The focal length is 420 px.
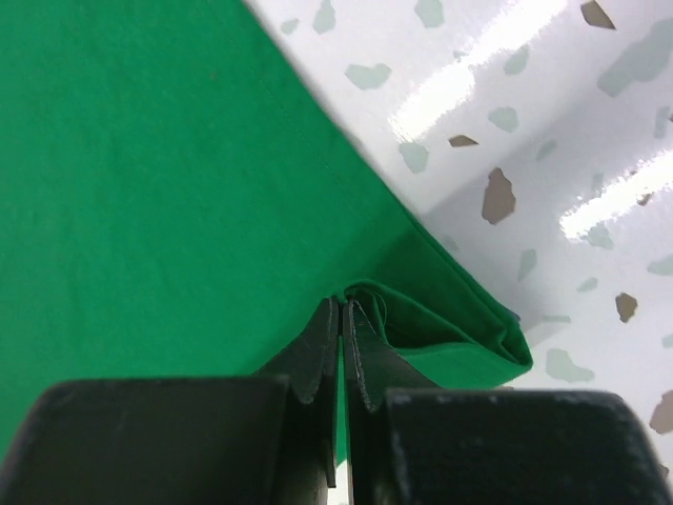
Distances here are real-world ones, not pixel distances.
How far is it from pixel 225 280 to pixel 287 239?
0.048 meters

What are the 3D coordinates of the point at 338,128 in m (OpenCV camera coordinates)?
(-0.003, -0.056, 0.177)

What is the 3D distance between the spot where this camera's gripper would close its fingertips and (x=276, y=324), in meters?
0.088

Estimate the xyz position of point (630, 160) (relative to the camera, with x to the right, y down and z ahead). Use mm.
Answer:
(102, -35, 146)

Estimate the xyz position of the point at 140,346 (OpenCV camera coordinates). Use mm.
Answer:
(-136, 58, 274)

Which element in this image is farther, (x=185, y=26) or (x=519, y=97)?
(x=185, y=26)

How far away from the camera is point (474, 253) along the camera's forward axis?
17.7 centimetres

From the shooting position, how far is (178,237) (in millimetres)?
227

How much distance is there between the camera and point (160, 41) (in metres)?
0.189

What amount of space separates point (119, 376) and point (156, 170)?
0.540 ft

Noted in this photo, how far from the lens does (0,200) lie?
267mm

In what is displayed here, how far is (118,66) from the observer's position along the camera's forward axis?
0.658 ft

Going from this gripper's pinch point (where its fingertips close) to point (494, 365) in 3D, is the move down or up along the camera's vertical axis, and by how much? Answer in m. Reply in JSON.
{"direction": "down", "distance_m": 0.030}

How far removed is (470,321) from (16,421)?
1.354ft

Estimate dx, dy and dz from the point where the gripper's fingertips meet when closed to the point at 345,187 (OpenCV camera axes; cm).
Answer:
(0.2, -5.0, 3.6)

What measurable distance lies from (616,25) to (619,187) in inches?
2.13

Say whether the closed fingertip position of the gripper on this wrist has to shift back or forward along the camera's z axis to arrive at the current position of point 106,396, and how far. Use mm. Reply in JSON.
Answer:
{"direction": "back", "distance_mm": 117}

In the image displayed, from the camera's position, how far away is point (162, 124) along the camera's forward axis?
8.05 inches

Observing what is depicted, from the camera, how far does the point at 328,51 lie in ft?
0.547

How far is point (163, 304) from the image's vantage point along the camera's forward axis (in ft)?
0.820

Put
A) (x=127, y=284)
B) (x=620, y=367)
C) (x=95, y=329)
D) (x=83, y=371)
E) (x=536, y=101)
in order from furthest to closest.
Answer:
(x=83, y=371), (x=95, y=329), (x=127, y=284), (x=620, y=367), (x=536, y=101)

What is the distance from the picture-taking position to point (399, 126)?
0.553 feet

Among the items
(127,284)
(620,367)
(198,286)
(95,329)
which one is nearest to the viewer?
(620,367)

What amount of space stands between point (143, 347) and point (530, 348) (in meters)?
0.235

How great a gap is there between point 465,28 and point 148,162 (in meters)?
0.165

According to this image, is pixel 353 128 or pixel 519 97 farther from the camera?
pixel 353 128

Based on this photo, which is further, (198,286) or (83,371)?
(83,371)
